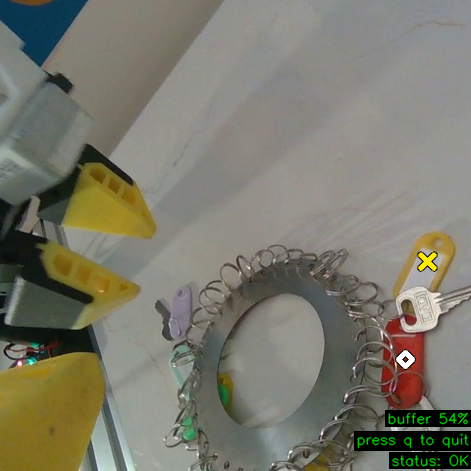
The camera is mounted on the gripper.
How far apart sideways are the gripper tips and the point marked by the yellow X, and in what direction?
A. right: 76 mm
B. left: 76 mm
A
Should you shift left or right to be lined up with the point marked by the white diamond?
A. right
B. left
A
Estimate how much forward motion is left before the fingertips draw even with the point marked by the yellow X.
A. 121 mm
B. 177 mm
A
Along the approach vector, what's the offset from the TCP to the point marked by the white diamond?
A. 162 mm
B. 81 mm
B
